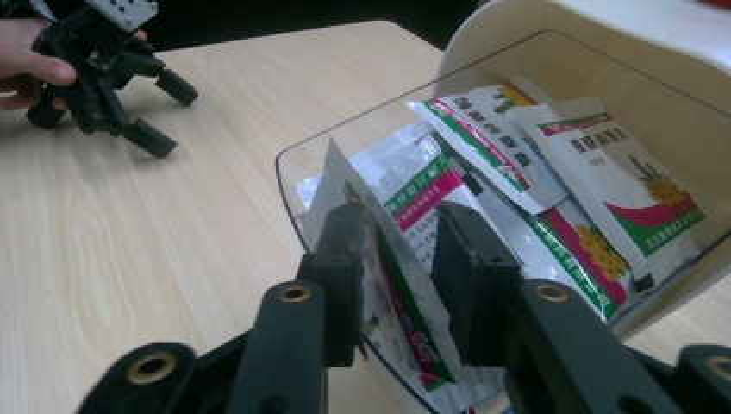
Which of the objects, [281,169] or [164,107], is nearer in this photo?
[281,169]

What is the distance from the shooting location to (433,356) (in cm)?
10.6

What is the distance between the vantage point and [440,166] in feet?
0.43

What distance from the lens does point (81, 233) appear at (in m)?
0.29

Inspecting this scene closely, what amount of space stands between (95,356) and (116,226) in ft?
0.35

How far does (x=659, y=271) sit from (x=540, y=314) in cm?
10.3

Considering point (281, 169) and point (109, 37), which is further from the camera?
point (109, 37)

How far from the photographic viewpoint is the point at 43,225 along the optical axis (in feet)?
0.95

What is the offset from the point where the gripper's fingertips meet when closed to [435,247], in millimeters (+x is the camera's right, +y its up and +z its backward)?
(10, -5, 9)

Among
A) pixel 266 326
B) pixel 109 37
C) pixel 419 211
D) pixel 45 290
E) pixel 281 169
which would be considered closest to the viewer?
pixel 266 326

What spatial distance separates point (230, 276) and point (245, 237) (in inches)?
1.50

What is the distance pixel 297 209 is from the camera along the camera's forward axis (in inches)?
5.95

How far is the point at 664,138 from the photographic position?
0.568 feet

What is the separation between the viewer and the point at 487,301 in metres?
0.08

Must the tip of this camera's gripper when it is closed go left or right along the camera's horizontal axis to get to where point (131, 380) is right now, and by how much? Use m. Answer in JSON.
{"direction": "left", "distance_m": 0.042}

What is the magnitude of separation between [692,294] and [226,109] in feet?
1.40

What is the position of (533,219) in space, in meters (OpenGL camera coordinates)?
(0.060, -0.005, -0.134)

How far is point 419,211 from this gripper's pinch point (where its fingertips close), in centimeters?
1.7

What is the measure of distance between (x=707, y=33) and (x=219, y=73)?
0.48 m

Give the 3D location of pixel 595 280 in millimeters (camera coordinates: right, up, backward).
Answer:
(77, -25, -125)

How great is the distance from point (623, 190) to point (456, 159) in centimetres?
6.7

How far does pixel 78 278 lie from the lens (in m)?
0.26

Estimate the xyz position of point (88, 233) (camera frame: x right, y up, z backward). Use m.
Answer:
(-0.214, -0.021, -0.288)

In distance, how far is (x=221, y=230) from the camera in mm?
304

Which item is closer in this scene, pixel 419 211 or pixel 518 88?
pixel 419 211

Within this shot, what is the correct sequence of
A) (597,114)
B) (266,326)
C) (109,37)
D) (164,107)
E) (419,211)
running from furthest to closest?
(164,107) → (109,37) → (597,114) → (419,211) → (266,326)

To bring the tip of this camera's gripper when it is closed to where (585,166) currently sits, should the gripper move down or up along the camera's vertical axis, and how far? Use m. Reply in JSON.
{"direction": "up", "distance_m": 0.022}
